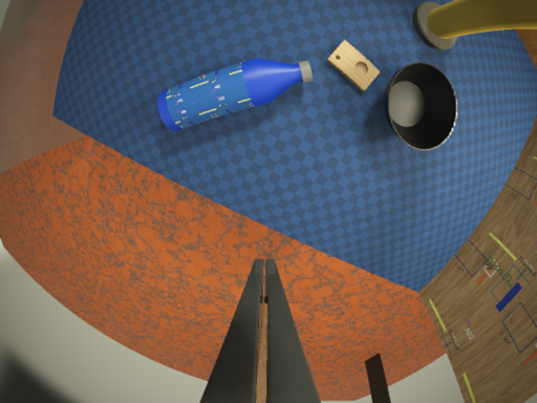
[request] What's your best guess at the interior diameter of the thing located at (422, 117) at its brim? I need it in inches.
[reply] Approximately 4.9 inches.
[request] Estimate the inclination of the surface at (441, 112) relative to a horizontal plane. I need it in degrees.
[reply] Approximately 66°.
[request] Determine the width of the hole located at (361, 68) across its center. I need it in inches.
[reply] Approximately 0.8 inches.
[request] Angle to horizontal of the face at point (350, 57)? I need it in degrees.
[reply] Approximately 1°.
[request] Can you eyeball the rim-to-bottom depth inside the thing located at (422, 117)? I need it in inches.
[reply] Approximately 2.3 inches.
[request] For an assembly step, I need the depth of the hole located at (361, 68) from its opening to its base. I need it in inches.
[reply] Approximately 0.3 inches.
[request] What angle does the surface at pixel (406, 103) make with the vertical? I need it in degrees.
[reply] Approximately 90°.
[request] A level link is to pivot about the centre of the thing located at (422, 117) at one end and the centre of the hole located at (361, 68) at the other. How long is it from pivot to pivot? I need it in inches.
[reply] Approximately 3.8 inches.
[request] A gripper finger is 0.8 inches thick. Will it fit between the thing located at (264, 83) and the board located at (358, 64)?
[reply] Yes.
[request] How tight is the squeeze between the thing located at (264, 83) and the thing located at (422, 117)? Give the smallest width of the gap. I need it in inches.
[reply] Approximately 4.0 inches.
